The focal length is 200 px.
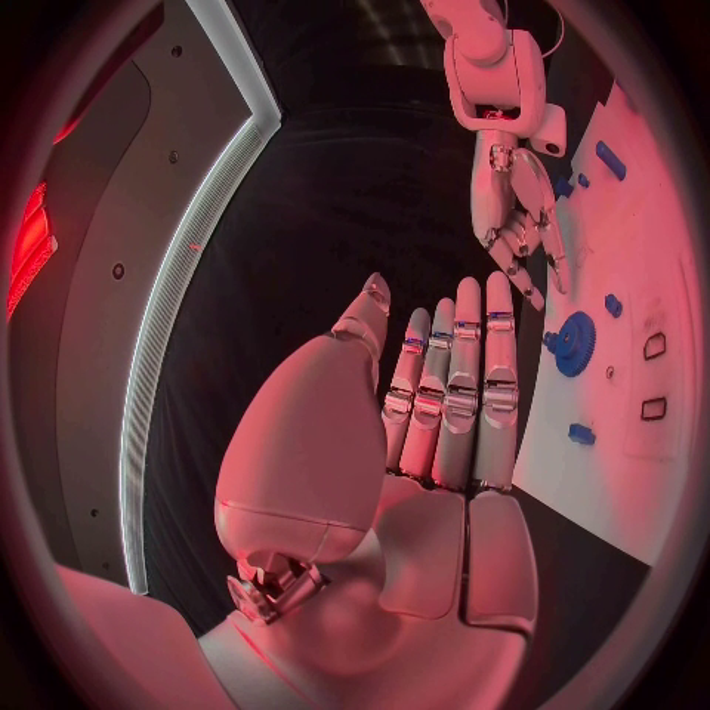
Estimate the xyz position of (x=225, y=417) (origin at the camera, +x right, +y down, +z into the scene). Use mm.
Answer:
(-503, 191, 653)

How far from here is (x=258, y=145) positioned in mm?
1045

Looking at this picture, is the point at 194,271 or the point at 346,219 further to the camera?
the point at 194,271

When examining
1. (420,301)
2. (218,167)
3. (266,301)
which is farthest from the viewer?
(218,167)

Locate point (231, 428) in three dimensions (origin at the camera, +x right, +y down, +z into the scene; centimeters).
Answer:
(-46.6, 21.6, 63.6)

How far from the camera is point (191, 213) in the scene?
870 mm

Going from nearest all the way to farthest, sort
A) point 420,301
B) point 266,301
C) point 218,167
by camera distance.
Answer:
point 420,301
point 266,301
point 218,167

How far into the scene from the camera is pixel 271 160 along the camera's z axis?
3.135ft

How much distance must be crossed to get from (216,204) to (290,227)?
760 mm

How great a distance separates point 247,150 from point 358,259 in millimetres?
1261

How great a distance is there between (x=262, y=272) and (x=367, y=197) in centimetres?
47.3

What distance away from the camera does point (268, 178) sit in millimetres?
906

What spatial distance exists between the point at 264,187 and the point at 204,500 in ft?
4.159

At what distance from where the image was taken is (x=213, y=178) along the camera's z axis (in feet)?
2.971

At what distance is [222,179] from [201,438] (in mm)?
1260

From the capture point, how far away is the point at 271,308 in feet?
2.253

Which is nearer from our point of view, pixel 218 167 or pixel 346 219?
pixel 346 219

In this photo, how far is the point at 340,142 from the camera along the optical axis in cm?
77.1

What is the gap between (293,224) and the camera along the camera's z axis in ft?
2.437

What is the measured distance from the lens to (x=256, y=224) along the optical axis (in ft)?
2.733

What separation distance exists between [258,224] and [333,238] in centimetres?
46.8

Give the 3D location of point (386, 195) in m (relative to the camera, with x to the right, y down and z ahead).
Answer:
(0.101, -0.453, 0.631)

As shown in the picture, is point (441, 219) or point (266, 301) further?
point (266, 301)
